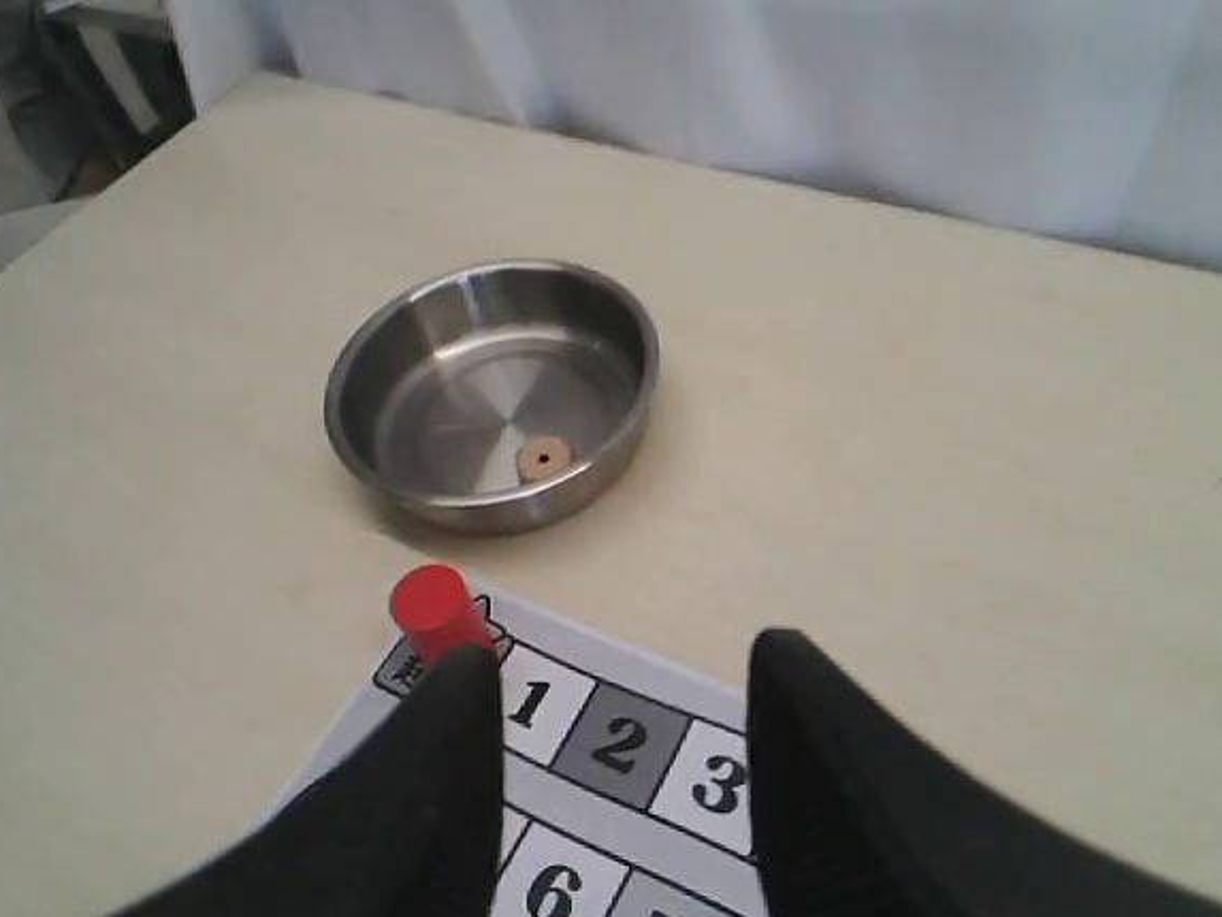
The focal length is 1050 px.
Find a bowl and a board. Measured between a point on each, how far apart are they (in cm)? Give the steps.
Bowl: at (487, 404), depth ≈ 59.4 cm
Board: at (630, 905), depth ≈ 41.1 cm
Difference in the image plane ≈ 21.8 cm
Depth difference = 59.4 − 41.1 = 18.3 cm
Total distance = √(difference in the image plane² + depth difference²) = √(21.8² + 18.3²) = 28.5 cm
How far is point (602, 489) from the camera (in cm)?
52.8
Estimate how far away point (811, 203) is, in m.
0.67
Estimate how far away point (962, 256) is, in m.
0.61
